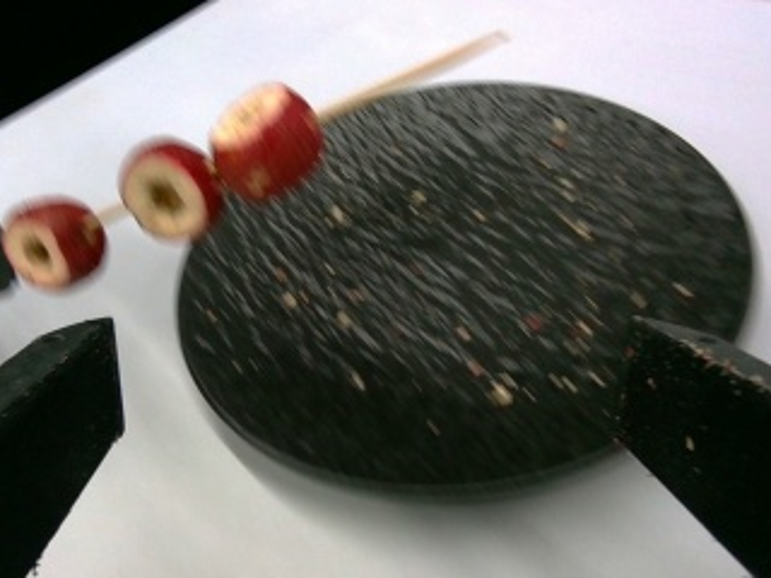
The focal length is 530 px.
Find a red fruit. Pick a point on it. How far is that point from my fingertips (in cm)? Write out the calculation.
Where the fingertips would meet: at (358, 319), depth: about 11.2 cm
Red fruit: at (54, 232), depth: about 16.1 cm
Ahead = object depth - fingertip depth = 16.1 - 11.2 = 4.9 cm
Right of the fingertips: about -9.0 cm
Down from the fingertips: about -2.4 cm
Total distance = sqrt(ahead^2 + right^2 + down^2) = sqrt(4.9^2 + (-9.0)^2 + (-2.4)^2) = 10.5 cm
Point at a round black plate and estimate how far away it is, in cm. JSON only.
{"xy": [413, 299], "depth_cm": 20.1}
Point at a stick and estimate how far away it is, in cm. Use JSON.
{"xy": [497, 39], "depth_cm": 32.7}
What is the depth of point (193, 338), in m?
0.204
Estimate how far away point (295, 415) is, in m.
0.174
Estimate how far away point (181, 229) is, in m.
0.156
